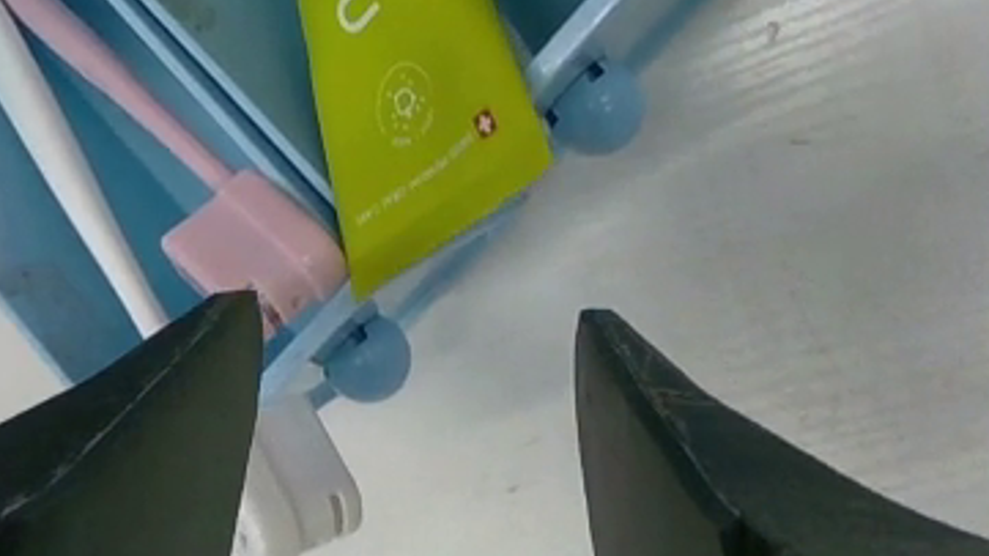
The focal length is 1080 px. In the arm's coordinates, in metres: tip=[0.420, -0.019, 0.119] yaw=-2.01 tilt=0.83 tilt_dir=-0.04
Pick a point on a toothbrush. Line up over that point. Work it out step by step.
Toothbrush: at (299, 494)
Spot straight below the gripper: (613, 224)
Error right in the picture ≈ -0.029 m
Error up in the picture ≈ -0.036 m
Picture right, in the arm's axes = (cos(yaw), sin(yaw)) = (cos(-2.01), sin(-2.01)) = (-0.425, -0.905)
Picture up, in the arm's axes = (-sin(yaw), cos(yaw)) = (0.905, -0.425)
Move = error right × picture right + error up × picture up = -0.029 × (-0.425, -0.905) + (-0.036) × (0.905, -0.425) = (-0.020, 0.042) m
New position = tip + move = (0.420, -0.019) + (-0.020, 0.042) = (0.400, 0.023) m
Length of the move = √((-0.020)² + 0.042²) = 0.047 m
Already lined up (within 0.02 m)? 0.047 ≥ 0.02, so no
